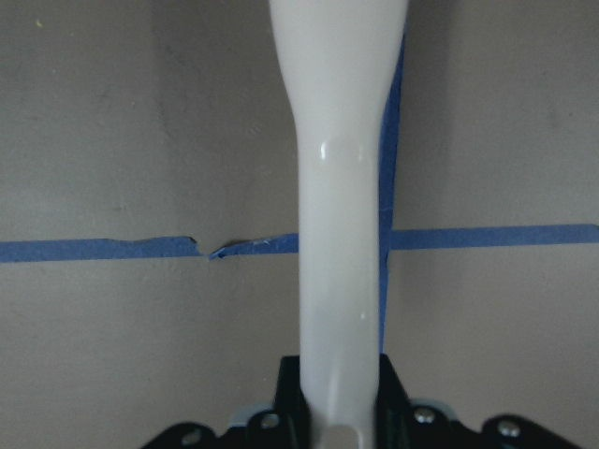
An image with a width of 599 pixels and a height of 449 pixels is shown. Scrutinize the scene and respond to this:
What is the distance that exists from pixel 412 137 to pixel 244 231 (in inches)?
3.25

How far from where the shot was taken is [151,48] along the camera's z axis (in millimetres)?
164

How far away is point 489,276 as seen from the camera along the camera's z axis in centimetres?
20.9

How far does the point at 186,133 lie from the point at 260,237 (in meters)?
0.054

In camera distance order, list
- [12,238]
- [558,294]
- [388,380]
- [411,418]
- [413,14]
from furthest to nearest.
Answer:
[558,294], [12,238], [413,14], [388,380], [411,418]

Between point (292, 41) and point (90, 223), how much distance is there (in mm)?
122

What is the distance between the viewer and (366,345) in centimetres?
12.5

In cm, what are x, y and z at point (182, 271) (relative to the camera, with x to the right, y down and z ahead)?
(-5.4, 2.1, 19.9)

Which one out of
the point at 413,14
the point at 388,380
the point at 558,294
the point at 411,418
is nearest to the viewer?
the point at 411,418

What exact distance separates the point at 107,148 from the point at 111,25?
0.152 ft

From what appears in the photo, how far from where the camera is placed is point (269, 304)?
8.17 inches

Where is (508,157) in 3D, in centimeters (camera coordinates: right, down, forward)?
(9.0, -3.0, 18.8)

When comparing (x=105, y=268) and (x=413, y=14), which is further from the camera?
(x=105, y=268)

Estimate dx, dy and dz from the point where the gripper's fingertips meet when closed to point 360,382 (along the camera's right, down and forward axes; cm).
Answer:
(0.5, -1.3, -3.5)

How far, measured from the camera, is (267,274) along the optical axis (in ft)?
0.662

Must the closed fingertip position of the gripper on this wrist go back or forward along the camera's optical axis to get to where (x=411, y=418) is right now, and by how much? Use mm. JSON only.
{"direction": "back", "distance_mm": 48}

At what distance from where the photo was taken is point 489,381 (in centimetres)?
23.3

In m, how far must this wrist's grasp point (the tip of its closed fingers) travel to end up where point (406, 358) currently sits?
0.077

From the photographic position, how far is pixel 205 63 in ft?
0.549

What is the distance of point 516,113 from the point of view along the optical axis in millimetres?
181

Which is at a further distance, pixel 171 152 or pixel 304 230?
pixel 171 152

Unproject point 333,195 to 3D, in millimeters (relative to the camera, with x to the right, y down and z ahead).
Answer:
(9, -8, 121)

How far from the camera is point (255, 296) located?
20.6cm

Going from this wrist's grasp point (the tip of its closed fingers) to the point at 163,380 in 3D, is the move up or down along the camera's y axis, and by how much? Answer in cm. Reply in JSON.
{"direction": "down", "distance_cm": 2.0}

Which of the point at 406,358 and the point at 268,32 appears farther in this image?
the point at 406,358

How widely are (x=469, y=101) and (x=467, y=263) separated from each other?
75mm

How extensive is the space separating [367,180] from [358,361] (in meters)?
0.052
